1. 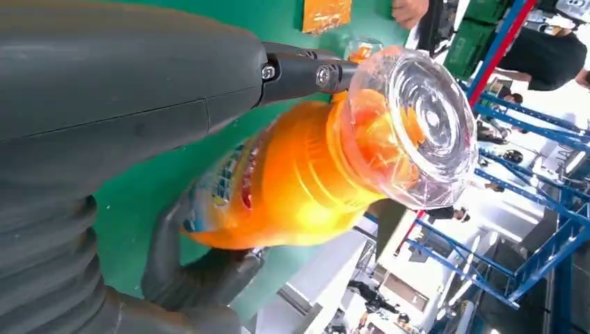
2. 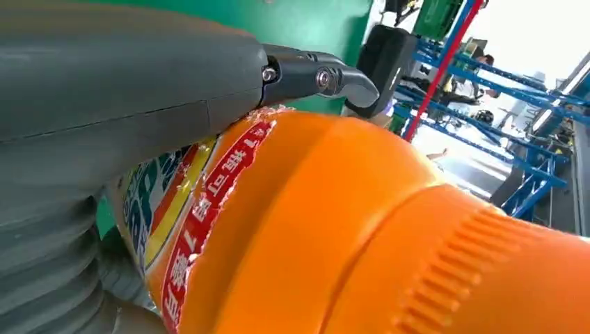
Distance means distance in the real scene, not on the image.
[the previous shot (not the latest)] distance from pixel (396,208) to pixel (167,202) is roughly 692 mm
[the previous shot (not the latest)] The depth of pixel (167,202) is 378 mm.
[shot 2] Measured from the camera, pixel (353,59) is 835 mm away.
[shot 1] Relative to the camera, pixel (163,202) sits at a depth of 371 mm.
